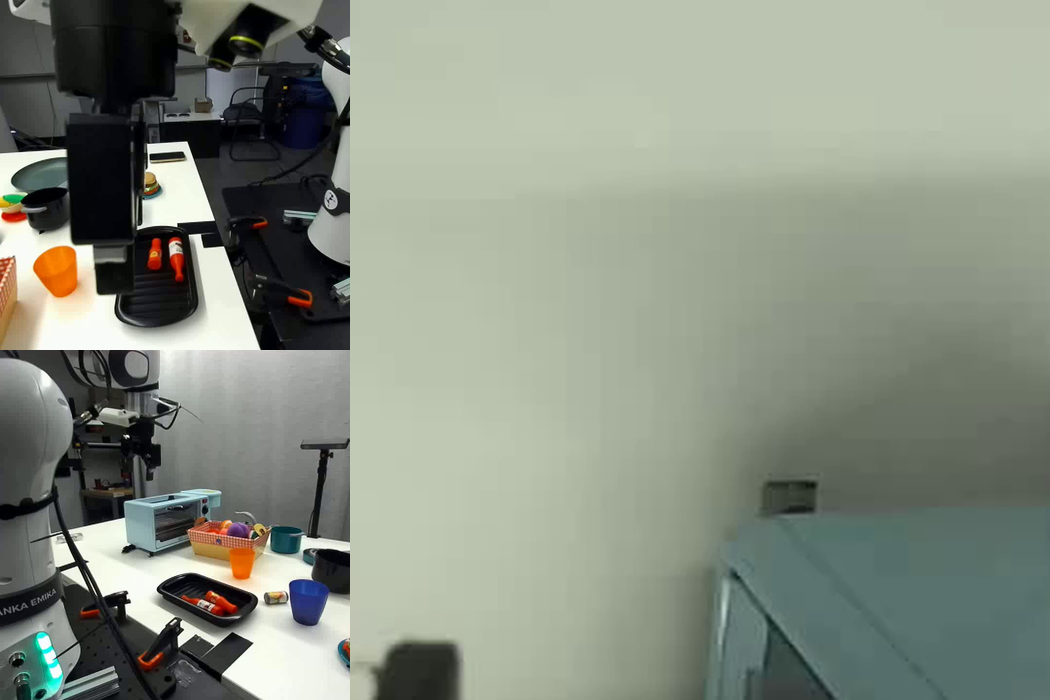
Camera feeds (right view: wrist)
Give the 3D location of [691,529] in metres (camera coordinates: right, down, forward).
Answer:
(-0.003, 0.058, 0.505)

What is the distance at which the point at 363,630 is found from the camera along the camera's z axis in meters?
0.480

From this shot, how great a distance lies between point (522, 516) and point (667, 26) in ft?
0.501

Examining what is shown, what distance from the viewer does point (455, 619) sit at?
48.8 cm

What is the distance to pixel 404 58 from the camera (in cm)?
43.2

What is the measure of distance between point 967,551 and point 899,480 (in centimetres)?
6.4

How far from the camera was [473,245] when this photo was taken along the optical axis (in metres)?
0.453

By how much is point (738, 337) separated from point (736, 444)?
3.6cm

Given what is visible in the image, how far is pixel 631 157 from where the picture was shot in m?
0.460

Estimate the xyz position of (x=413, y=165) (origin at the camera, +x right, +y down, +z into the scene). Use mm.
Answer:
(-81, -51, 441)

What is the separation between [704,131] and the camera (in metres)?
0.465

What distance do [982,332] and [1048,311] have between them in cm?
2.3

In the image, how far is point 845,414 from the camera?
50.8 centimetres

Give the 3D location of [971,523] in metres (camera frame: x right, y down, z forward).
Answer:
(0.082, 0.053, 0.482)

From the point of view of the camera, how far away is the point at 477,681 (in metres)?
0.498

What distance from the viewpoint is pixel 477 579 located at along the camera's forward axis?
0.486 meters
